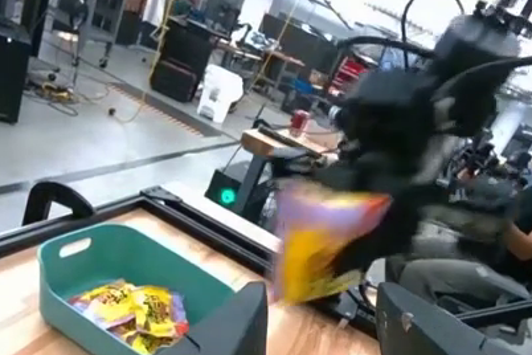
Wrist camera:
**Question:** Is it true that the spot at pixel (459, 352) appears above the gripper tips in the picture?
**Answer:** No.

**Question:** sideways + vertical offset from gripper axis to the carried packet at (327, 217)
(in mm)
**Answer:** It's 13 mm right and 26 mm down in the gripper's frame.

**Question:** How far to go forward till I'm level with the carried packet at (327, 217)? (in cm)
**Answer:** About 15 cm along the axis.

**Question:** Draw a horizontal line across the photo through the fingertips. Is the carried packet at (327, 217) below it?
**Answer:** No.

